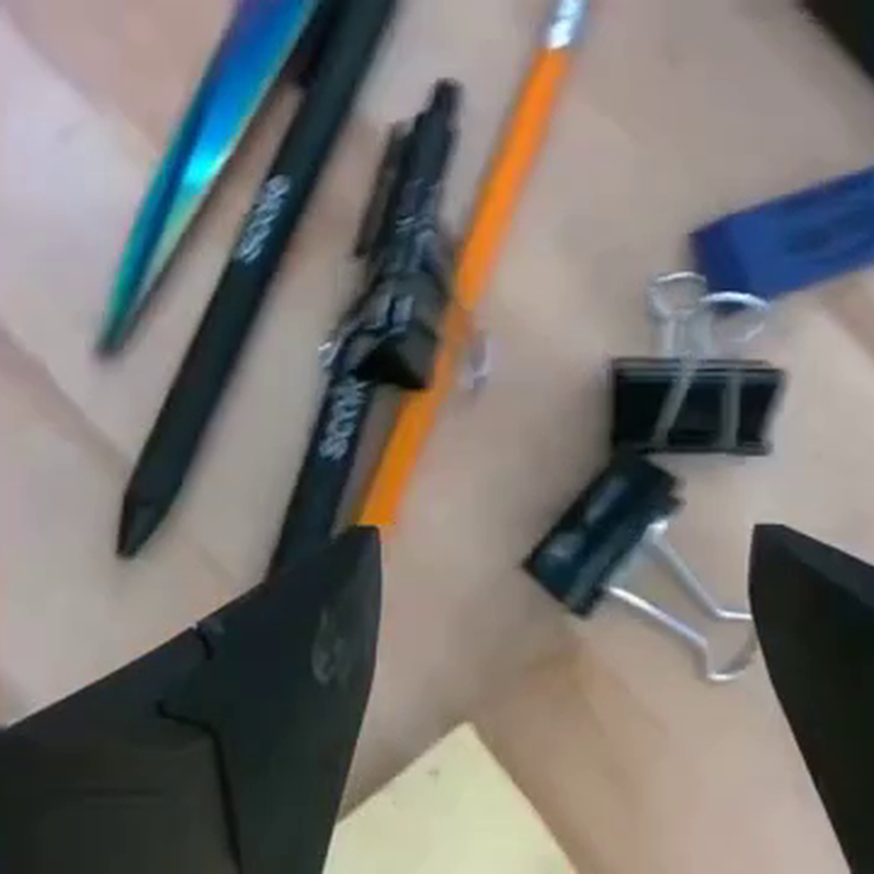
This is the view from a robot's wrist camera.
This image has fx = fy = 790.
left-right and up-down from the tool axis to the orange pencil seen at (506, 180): left by 1.1 centimeters / up by 4.8 centimeters
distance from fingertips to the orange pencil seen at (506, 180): 9.4 centimeters
